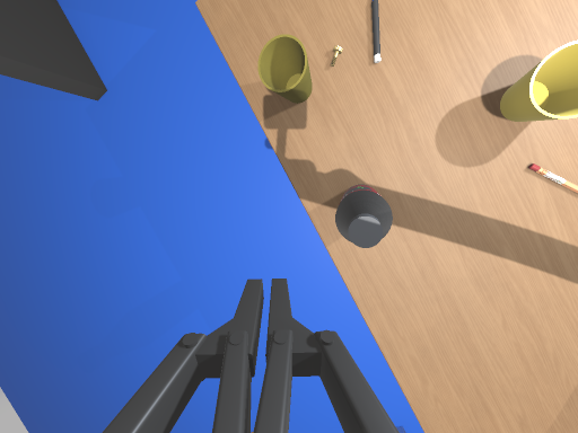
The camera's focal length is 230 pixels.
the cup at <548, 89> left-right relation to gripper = right
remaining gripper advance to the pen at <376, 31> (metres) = 0.334
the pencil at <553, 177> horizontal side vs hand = right
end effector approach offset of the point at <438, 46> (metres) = 0.312
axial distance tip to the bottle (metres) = 0.099
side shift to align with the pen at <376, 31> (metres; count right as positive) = 0.142
